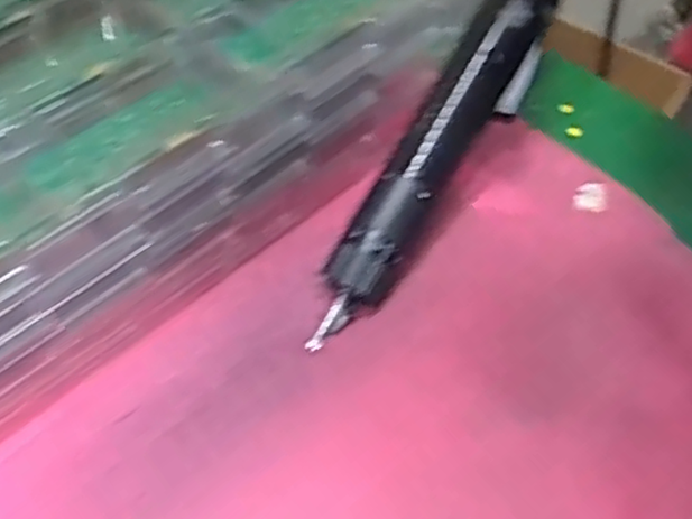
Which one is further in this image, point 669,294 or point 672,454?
point 669,294

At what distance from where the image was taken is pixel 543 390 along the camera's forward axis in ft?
1.220

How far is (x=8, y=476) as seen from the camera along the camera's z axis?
347 millimetres

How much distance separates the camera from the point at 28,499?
34.1cm

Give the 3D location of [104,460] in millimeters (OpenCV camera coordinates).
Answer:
(-105, 87, 351)

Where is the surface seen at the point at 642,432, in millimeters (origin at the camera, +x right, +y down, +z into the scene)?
(136, 79, 363)

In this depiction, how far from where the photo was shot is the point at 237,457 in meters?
0.353

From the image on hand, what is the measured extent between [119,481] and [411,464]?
126 mm

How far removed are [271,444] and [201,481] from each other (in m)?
0.034

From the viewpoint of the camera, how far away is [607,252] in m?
0.414

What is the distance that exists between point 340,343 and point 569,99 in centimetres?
22.9

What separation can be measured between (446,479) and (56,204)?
206 mm

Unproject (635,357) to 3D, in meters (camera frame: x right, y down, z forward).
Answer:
(0.141, 0.047, 0.382)

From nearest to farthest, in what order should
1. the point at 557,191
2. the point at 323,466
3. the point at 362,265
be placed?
the point at 323,466
the point at 362,265
the point at 557,191

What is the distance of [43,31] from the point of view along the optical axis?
0.432 m

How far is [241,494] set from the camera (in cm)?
34.2

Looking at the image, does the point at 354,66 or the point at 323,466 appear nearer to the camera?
the point at 323,466

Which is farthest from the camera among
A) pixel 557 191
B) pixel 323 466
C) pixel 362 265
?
pixel 557 191

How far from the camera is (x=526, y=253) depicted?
0.414m

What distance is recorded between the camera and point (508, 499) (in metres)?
0.343

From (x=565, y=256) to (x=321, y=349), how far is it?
0.453 feet

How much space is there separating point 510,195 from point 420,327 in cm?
10.2

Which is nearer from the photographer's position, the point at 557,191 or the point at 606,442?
the point at 606,442
